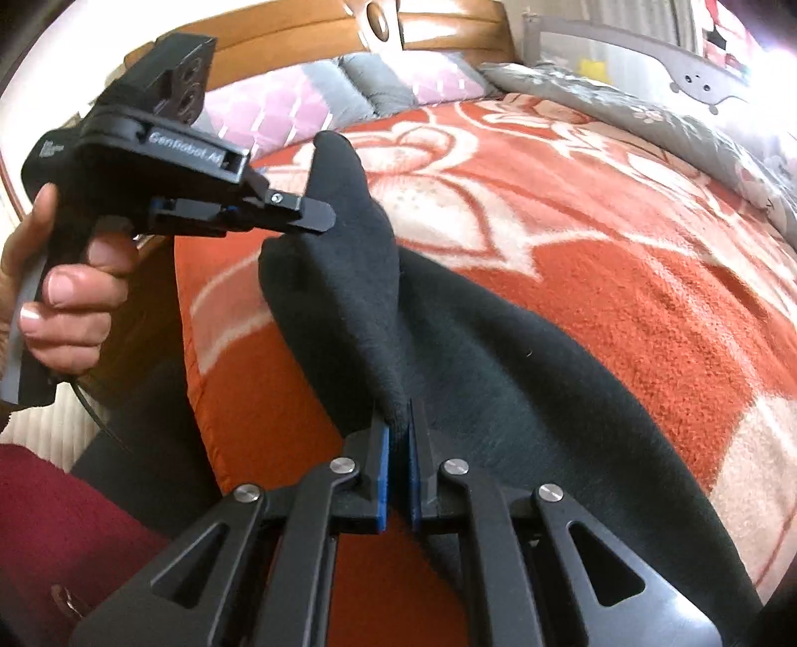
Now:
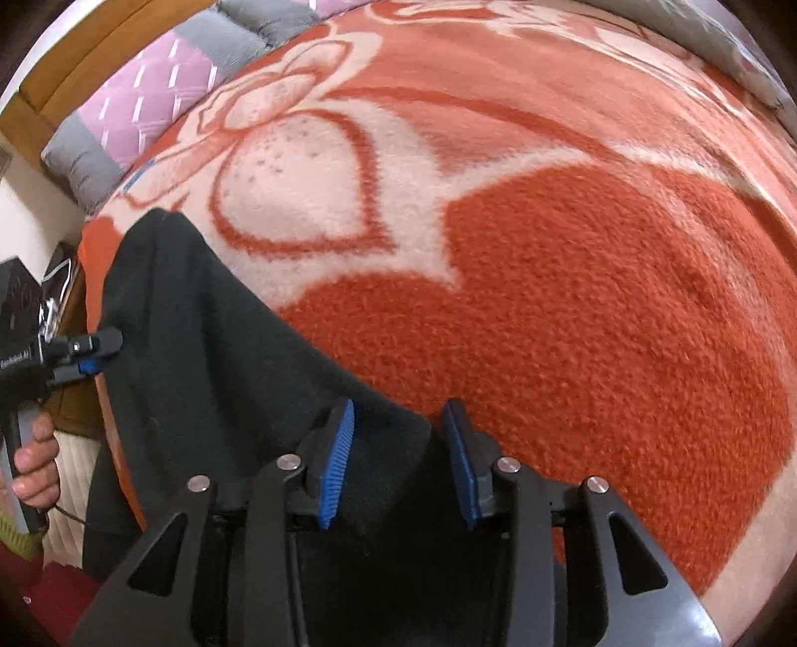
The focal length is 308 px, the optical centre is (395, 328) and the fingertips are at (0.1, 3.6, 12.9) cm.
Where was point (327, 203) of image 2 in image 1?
[458, 232]
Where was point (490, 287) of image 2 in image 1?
[556, 283]
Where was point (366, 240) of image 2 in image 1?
[488, 253]
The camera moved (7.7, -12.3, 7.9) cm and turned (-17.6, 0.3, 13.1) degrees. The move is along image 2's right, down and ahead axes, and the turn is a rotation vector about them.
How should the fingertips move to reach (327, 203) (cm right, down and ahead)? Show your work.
Same point in image 1: (458, 232)
Lens distortion: small
Corrected for the turn = (458, 232) rotated by (17.6, -0.3, -13.1) degrees = (428, 99)
Disparity in y = 99 - 203 = -104 px
Pixels from centre = 99 - 328 = -229 px
Depth = (focal length · move down - pixels from centre · move ahead) / disparity = (308 · (-12.3) - (-229) · 7.9) / (-104) = (-3788.4 - (-1809.1)) / (-104) = -1979.3 / (-104) = 19.0 cm
Right of the camera ≈ -4.5 cm
Down from the camera ≈ -8.4 cm
Offset = (right, down, depth) - fingertips = (-4.5, -8.4, 19.0) - (0.1, 3.6, 12.9) = (-4.6, -12.0, 6.1) cm
Between the fingers? no
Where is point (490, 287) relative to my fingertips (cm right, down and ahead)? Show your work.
Same point in image 1: (556, 283)
Lens distortion: too large to triangulate
Depth by eye ≈ 13.6 cm
Right of the camera ≈ 4.4 cm
Down from the camera ≈ -1.9 cm
Offset = (right, down, depth) - fingertips = (4.4, -1.9, 13.6) - (0.1, 3.6, 12.9) = (4.3, -5.5, 0.7) cm
Between the fingers? no
